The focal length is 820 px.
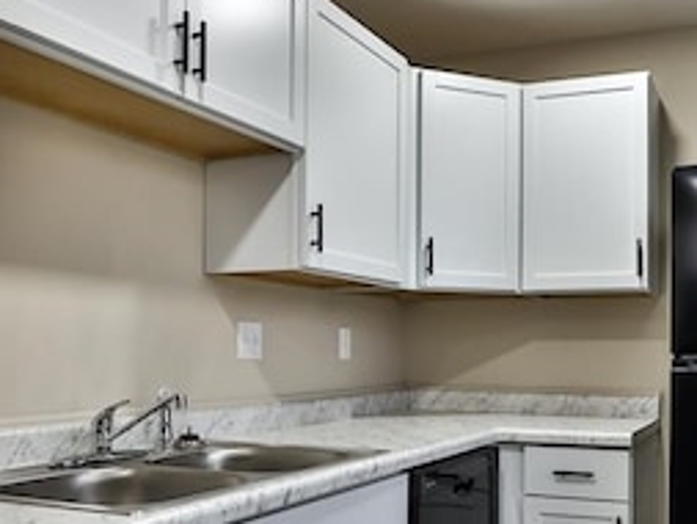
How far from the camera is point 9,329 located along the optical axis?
187 cm

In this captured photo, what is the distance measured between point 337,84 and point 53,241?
0.95m

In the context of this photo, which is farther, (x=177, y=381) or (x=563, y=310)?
(x=563, y=310)

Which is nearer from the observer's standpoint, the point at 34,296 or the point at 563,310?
the point at 34,296

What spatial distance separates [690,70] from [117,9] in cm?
220

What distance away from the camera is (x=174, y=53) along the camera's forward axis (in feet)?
6.32

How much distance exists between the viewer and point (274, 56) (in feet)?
7.33

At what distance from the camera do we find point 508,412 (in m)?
3.27

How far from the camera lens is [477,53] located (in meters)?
3.53

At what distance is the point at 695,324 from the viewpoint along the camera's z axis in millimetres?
2177

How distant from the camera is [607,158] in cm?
288

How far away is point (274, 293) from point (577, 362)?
126 cm

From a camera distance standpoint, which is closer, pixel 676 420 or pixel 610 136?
pixel 676 420

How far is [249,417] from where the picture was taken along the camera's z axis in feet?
8.24

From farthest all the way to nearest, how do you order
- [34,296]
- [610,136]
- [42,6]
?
1. [610,136]
2. [34,296]
3. [42,6]

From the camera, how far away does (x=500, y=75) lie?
137 inches

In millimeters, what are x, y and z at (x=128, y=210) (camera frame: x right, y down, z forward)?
(-533, -114, 2212)

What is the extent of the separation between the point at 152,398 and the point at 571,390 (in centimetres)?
170

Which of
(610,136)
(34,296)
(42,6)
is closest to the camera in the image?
(42,6)

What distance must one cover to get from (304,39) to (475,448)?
1.24 m

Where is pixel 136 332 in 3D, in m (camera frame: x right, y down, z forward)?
(-0.52, 0.19, 2.19)

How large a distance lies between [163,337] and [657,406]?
6.01ft

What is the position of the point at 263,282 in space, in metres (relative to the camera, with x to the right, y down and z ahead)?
(-0.25, 0.08, 2.66)
